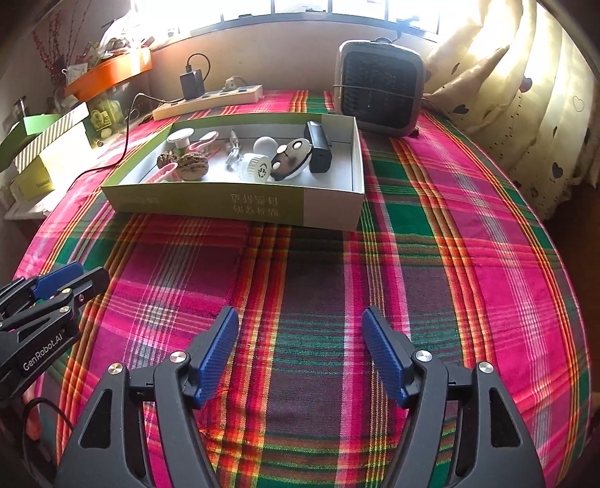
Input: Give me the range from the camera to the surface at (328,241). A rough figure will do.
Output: about 158mm
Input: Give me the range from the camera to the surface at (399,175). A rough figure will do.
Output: about 212mm
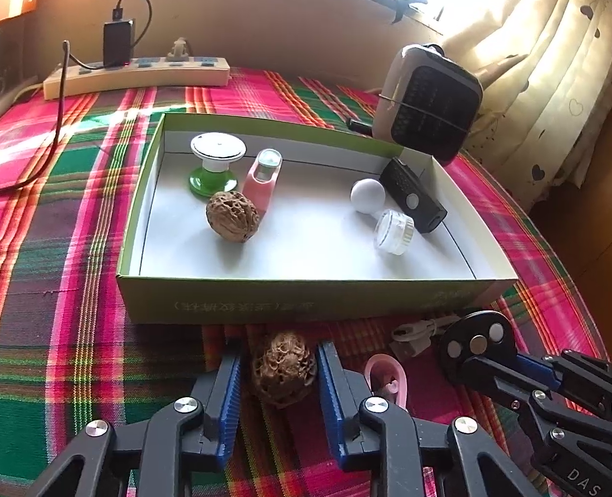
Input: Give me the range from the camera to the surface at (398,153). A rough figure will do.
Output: about 256mm
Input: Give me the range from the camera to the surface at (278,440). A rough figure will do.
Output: about 104mm
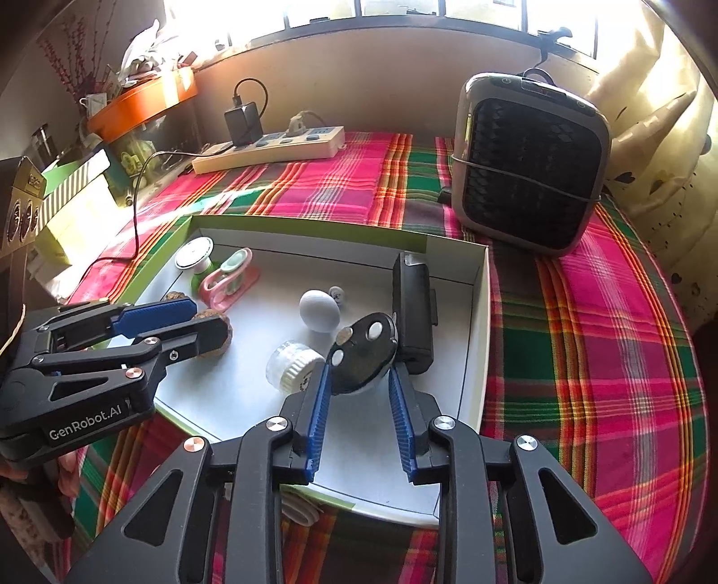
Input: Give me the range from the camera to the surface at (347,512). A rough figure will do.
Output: about 102mm
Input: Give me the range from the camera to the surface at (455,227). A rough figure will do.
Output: about 217mm
